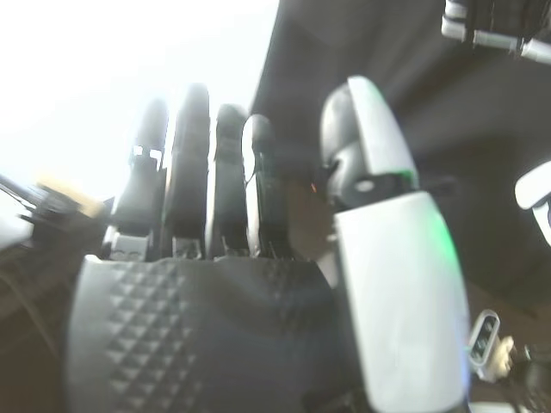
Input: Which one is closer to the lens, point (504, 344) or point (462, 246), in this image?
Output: Of point (504, 344) and point (462, 246), the one in front from the camera's view is point (504, 344).
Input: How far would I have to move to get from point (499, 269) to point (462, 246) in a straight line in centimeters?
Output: Taking depth into account, point (499, 269) and point (462, 246) are 11.0 cm apart.
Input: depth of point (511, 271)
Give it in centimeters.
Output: The estimated depth of point (511, 271) from the camera is 66.3 cm.
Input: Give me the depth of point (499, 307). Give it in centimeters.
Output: Looking through the camera, point (499, 307) is about 70.4 cm away.
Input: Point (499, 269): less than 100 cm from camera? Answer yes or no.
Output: Yes
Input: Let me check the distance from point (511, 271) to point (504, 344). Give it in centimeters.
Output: Point (511, 271) and point (504, 344) sit about 50.2 cm from each other.
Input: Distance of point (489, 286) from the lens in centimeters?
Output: Point (489, 286) appears at a camera distance of 71.7 cm.
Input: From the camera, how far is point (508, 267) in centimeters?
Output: The distance between the lens and point (508, 267) is 66.2 cm.
